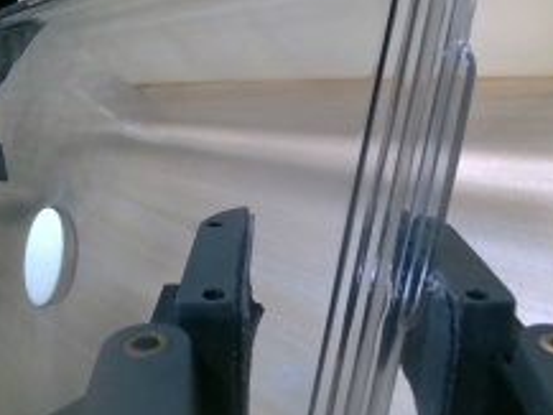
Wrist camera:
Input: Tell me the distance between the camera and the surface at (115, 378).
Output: Close to 6.0 cm.
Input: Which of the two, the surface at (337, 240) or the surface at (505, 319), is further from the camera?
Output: The surface at (337, 240), I'd say.
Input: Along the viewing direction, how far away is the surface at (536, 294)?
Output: Maybe 13.2 cm.
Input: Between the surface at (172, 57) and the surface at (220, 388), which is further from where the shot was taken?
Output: The surface at (172, 57) is further.
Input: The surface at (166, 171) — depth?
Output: The camera is 26.3 cm from the surface at (166, 171).
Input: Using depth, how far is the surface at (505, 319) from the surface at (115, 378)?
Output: Close to 4.8 cm.
